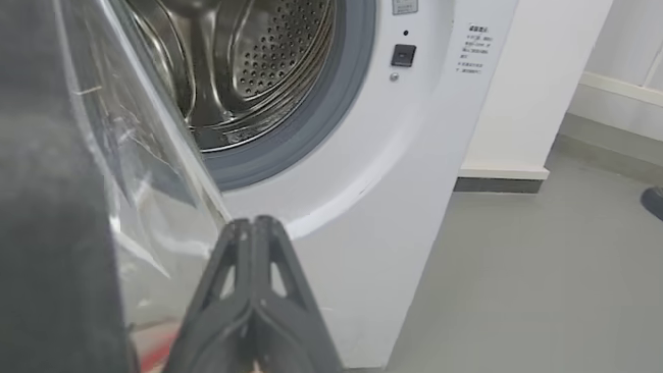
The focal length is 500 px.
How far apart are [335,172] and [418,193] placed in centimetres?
10.1

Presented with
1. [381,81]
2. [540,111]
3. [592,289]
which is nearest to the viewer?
[381,81]

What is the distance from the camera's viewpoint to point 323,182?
578 millimetres

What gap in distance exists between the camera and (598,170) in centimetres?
169.8

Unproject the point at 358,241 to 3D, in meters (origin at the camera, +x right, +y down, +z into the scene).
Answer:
(0.031, 0.066, 0.613)

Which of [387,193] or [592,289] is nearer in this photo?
[387,193]

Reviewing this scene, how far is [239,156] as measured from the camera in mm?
552

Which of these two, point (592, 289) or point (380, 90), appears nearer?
point (380, 90)

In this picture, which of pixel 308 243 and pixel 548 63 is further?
pixel 548 63

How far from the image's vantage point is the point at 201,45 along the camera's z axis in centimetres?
83.4

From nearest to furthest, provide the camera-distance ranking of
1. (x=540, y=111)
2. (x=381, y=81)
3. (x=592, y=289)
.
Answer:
(x=381, y=81) < (x=592, y=289) < (x=540, y=111)

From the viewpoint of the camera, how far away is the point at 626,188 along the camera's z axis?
5.245 feet

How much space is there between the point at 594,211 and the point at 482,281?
1.829ft

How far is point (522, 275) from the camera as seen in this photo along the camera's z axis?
42.95 inches

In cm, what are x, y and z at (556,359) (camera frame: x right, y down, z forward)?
(37.7, 29.4, 88.8)

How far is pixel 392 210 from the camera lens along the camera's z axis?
60.0 centimetres

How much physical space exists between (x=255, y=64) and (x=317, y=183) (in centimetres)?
36.7

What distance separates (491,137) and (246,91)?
70.9 cm

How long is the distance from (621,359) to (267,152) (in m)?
0.759

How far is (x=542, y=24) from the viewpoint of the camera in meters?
1.213

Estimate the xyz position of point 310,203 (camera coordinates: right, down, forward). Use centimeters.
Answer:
(-2.6, 2.0, 58.5)

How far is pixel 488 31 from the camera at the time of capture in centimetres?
51.6

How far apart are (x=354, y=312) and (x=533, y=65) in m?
0.866
